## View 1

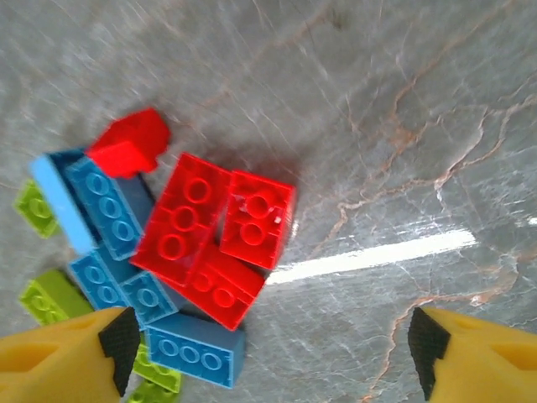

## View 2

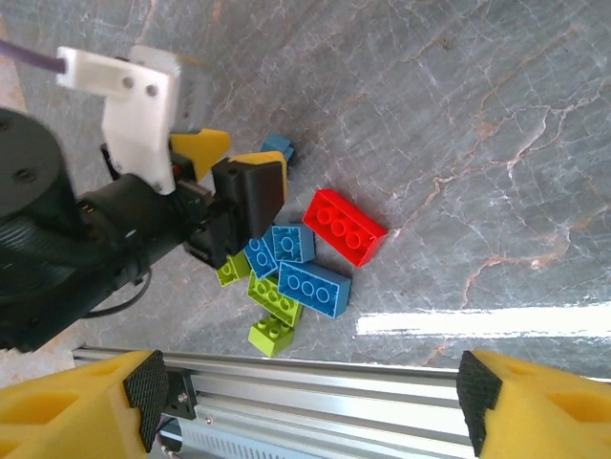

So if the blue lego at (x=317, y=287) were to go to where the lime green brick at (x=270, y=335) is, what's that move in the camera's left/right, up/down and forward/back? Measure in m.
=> 0.044 meters left, 0.051 meters down, 0.032 meters forward.
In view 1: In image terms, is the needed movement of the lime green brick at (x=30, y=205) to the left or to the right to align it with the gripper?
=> Right.
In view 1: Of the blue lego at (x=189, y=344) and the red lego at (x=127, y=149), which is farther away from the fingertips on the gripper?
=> The blue lego.
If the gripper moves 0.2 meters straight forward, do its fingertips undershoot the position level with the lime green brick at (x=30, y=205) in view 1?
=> No.
